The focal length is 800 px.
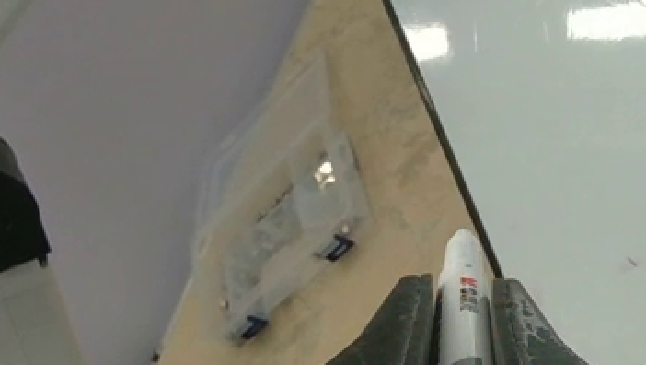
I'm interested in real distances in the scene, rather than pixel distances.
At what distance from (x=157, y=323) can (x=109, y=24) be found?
33.1cm

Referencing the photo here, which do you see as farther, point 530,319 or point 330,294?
point 330,294

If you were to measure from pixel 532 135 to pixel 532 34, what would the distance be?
5.9 cm

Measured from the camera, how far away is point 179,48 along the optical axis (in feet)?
3.08

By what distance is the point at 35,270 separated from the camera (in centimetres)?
48.4

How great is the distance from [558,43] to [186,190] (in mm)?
601

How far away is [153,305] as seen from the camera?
94.3cm

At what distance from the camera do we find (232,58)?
977 millimetres

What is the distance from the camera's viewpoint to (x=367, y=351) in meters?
0.10

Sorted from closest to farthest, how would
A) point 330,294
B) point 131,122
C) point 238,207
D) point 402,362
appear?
point 402,362 < point 330,294 < point 238,207 < point 131,122

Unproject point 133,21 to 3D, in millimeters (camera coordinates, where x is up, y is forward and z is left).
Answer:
(174, 909, 198)

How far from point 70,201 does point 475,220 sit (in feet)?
1.71

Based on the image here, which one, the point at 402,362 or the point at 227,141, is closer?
the point at 402,362

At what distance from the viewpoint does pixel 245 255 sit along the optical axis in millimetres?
793

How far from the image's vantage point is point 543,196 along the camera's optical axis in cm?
45.6

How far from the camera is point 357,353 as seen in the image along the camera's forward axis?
0.10 metres

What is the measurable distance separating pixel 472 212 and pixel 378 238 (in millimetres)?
191

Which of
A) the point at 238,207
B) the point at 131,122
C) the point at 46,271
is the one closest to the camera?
the point at 46,271

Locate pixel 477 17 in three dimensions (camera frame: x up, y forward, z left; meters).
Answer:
(0.098, 0.465, -0.092)

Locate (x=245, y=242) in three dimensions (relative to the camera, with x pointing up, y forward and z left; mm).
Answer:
(-57, 800, 70)

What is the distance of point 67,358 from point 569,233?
30.3 cm

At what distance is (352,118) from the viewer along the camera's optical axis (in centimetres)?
78.5

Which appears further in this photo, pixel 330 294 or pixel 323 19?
pixel 323 19
